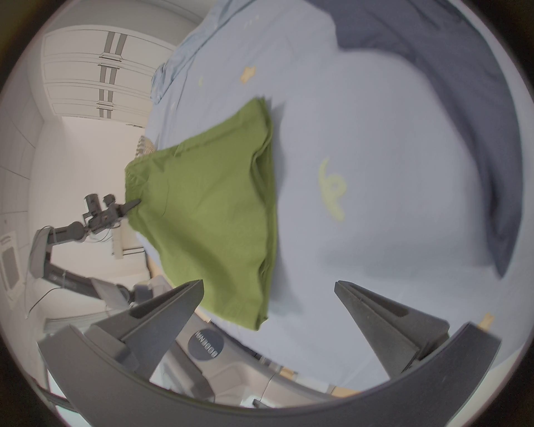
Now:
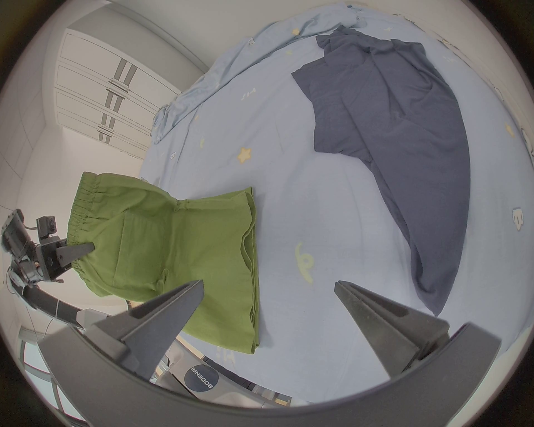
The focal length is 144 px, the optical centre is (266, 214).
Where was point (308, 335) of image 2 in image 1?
[338, 299]
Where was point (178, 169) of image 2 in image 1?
[177, 116]
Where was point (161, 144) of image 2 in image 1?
[161, 101]
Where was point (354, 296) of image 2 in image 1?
on the gripper
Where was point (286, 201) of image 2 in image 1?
[306, 106]
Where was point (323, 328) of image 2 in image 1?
hidden
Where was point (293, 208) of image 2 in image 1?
[316, 112]
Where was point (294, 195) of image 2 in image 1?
[317, 97]
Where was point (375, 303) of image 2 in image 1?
on the gripper
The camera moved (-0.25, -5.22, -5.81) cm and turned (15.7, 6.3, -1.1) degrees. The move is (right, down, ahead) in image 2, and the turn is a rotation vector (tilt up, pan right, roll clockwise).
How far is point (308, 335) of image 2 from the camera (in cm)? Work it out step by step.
Same point in image 1: (338, 299)
Lens distortion: too large to triangulate
Estimated depth ≈ 14.6 cm
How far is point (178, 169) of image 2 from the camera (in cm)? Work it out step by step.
Same point in image 1: (177, 116)
Lens distortion: too large to triangulate
Estimated depth ≈ 45.1 cm
